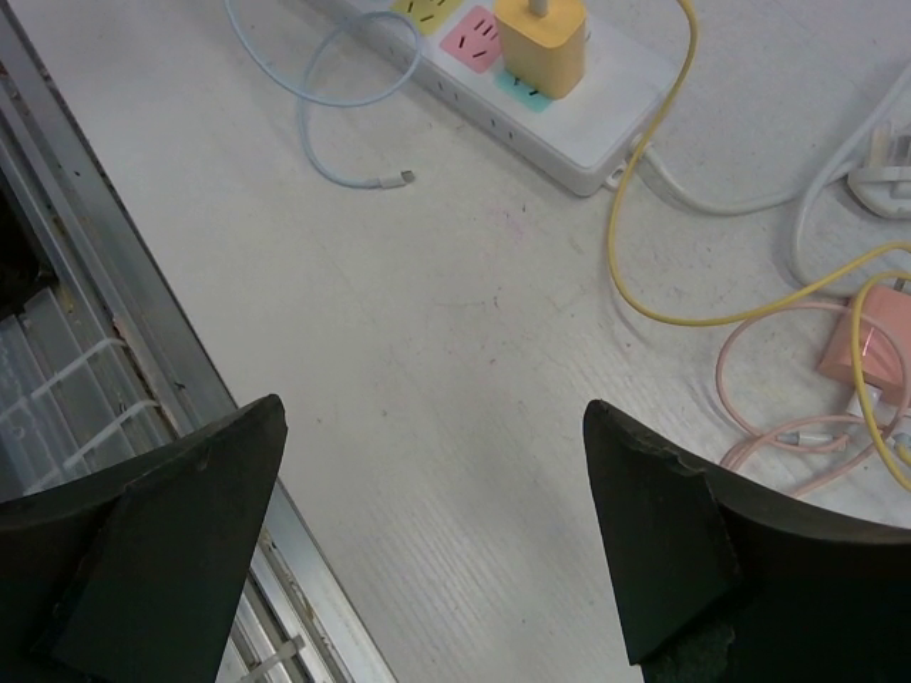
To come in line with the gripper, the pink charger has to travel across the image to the left.
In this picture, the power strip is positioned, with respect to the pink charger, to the left.
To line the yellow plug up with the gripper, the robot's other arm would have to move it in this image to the left.
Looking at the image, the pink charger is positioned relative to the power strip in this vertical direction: down.
